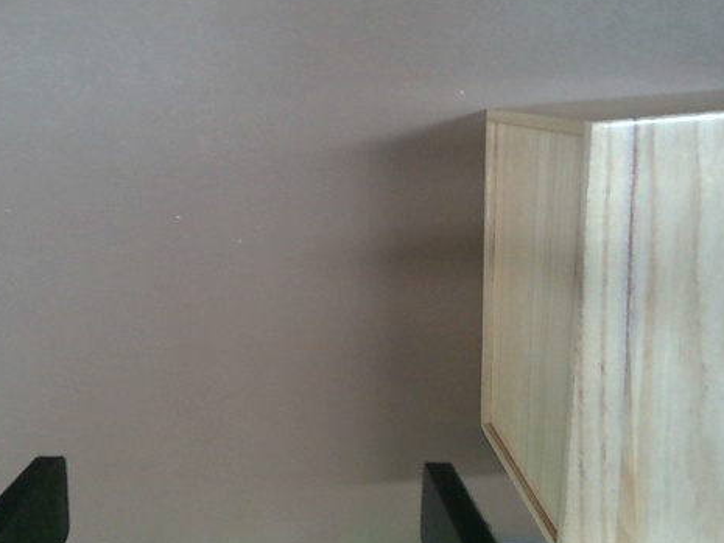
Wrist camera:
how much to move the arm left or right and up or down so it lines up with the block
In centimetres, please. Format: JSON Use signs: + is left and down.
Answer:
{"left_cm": -24.3, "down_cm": -3.6}
